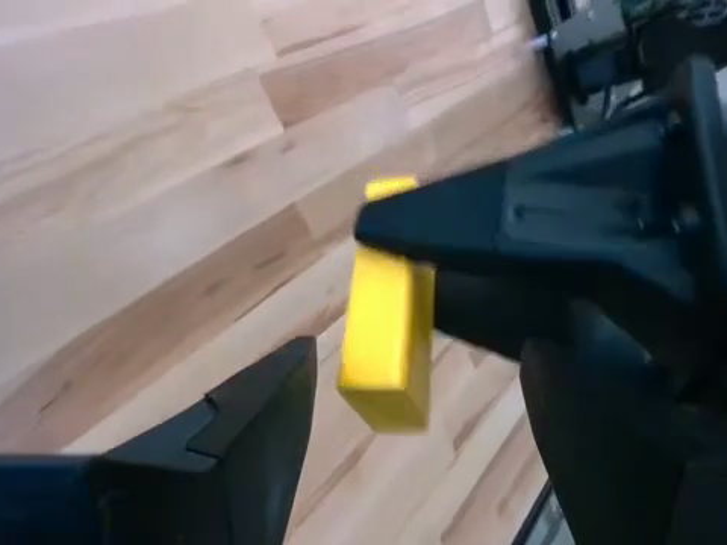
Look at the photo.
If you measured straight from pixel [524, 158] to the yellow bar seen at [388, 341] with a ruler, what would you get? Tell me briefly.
Roughly 5.4 cm in a straight line.
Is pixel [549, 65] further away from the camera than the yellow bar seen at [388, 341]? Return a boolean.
True
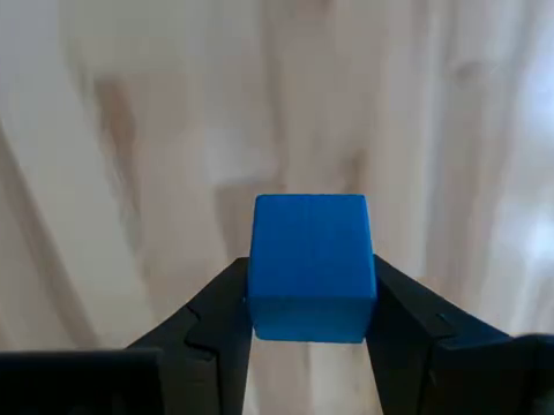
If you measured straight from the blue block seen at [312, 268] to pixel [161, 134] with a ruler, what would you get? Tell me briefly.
Roughly 13.1 cm in a straight line.
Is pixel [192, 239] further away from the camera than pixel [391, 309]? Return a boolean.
True
